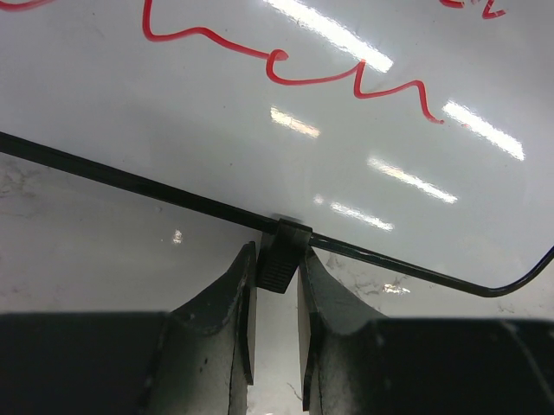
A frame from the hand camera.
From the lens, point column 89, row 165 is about 13.1 centimetres away.
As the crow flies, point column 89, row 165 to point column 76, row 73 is 3.5 centimetres.
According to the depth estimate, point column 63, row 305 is 12.4 centimetres from the camera.
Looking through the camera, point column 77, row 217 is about 12.9 centimetres away.
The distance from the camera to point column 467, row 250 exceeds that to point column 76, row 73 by 7.4 centimetres.
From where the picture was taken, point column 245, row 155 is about 15.0 centimetres away.
